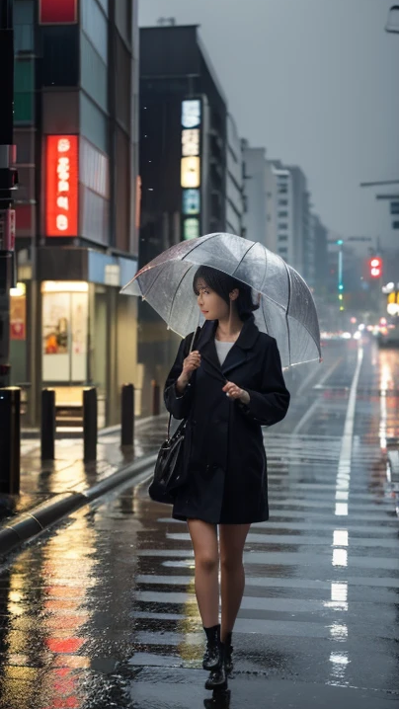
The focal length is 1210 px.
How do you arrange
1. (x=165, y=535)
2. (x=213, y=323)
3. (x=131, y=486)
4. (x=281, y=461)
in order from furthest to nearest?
1. (x=281, y=461)
2. (x=131, y=486)
3. (x=165, y=535)
4. (x=213, y=323)

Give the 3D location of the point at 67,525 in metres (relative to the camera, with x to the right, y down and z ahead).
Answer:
(-1.19, 1.55, 10.93)

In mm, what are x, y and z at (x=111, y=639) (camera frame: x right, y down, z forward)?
(-483, 1556, 6608)

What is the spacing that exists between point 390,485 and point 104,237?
15.6 meters

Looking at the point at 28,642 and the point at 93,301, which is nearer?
the point at 28,642

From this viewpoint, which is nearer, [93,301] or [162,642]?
[162,642]

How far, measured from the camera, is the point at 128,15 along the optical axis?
31.7m

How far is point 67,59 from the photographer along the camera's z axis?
84.2 ft

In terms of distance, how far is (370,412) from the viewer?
94.8 ft

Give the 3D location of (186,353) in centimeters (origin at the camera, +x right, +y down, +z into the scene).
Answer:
(-7, -1, 604)

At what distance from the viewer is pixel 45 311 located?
26.0 m

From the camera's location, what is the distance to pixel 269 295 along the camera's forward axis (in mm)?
6116

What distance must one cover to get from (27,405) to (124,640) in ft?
62.9

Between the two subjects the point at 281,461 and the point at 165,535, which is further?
the point at 281,461

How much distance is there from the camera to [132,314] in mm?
31352

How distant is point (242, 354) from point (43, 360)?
67.5ft

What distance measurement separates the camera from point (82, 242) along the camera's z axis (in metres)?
26.2

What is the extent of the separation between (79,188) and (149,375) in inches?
1028

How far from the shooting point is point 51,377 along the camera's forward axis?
1038 inches

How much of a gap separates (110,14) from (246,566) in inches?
895

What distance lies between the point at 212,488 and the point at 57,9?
70.5 ft

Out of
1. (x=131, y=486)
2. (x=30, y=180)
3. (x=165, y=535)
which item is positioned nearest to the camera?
(x=165, y=535)

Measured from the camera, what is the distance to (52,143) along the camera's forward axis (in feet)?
83.7
